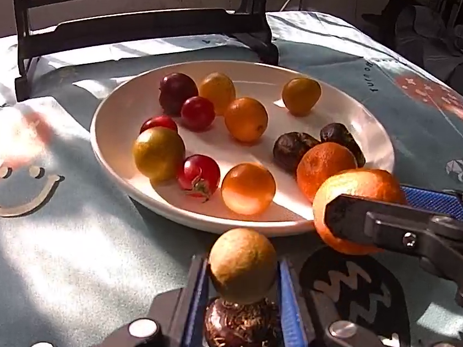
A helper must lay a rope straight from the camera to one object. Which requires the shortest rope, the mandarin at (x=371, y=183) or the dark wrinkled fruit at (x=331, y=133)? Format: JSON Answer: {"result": "the mandarin"}
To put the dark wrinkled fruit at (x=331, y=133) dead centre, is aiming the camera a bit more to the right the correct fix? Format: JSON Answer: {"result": "yes"}
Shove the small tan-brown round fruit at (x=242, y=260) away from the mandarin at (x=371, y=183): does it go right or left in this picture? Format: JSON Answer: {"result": "left"}
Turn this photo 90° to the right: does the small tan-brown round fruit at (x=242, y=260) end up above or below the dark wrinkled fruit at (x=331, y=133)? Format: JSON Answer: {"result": "above"}
